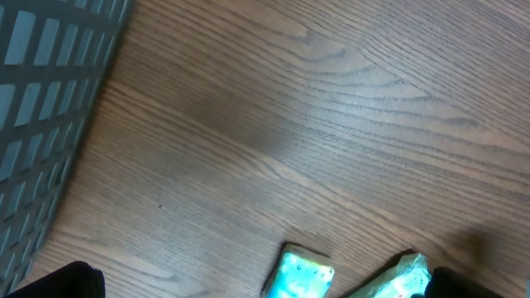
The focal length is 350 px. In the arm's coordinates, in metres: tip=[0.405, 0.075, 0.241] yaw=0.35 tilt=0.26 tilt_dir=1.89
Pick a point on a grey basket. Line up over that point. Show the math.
Grey basket: at (22, 25)
Going straight down, the gripper lands at: (259, 146)
Offset right in the image ≈ -0.111 m
Offset up in the image ≈ 0.082 m
Image right, in the arm's axes = (cos(yaw), sin(yaw)) = (cos(0.35), sin(0.35)) = (0.939, 0.343)
Image up, in the arm's axes = (-sin(yaw), cos(yaw)) = (-0.343, 0.939)
Move = offset right · image right + offset up · image up = -0.111 · (0.939, 0.343) + 0.082 · (-0.343, 0.939) = (-0.132, 0.039) m
New position = tip + move = (0.405, 0.075) + (-0.132, 0.039) = (0.273, 0.114) m
Distance to move = √((-0.132)² + 0.039²) = 0.138 m
Lined up already (within 0.02 m)? 0.138 ≥ 0.02, so no
